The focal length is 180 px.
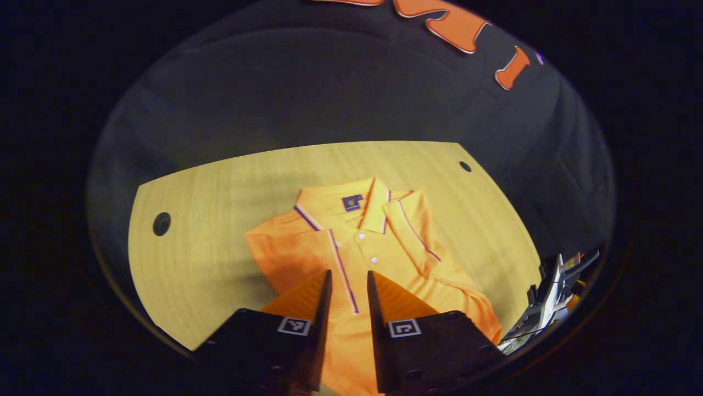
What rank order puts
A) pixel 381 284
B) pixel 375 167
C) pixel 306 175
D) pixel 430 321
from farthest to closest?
pixel 375 167 > pixel 306 175 > pixel 381 284 > pixel 430 321

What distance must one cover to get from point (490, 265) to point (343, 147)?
1.700ft

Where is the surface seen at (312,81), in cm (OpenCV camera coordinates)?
(-6.8, -24.4, 23.8)

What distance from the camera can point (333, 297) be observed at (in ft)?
0.709

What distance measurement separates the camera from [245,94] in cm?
20.9

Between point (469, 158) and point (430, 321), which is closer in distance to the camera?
point (430, 321)

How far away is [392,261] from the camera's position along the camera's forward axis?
0.271 m

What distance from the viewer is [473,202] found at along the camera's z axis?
0.429m

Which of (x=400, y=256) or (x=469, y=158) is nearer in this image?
(x=400, y=256)

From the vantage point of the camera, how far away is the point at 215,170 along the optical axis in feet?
1.012

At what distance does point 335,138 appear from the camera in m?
0.425

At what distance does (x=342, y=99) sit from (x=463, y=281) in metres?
0.482

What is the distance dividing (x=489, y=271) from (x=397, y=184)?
34.7 centimetres

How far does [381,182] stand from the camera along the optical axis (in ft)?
1.199

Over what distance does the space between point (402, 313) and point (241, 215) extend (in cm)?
29.4

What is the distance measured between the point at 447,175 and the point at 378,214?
0.317 metres

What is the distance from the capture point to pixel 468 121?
0.489 m

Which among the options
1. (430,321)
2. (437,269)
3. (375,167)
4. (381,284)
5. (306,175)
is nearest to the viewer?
(430,321)

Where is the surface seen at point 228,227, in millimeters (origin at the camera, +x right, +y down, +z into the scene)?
(-211, 51, 247)

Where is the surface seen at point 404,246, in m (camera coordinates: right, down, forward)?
(0.093, 0.087, 0.288)

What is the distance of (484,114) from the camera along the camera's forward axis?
45.6 cm

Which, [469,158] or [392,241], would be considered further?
[469,158]

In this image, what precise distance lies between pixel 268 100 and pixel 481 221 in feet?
1.966
